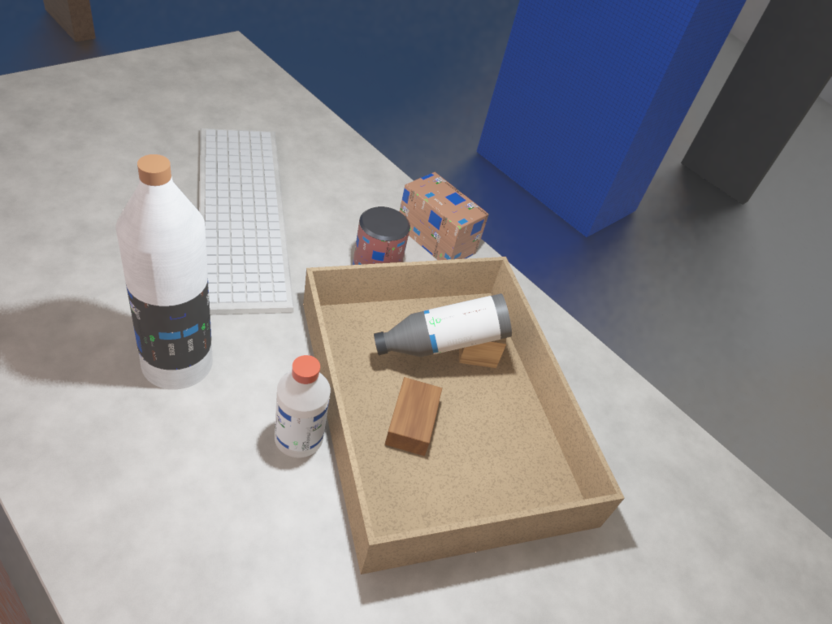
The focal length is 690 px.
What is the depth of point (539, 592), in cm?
76.7
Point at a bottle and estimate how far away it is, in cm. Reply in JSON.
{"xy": [166, 278], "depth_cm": 71.9}
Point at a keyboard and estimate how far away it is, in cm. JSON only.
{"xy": [244, 223], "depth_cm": 106.3}
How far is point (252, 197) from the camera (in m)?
1.108
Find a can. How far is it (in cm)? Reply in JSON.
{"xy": [381, 236], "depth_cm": 95.9}
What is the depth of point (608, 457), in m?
0.909
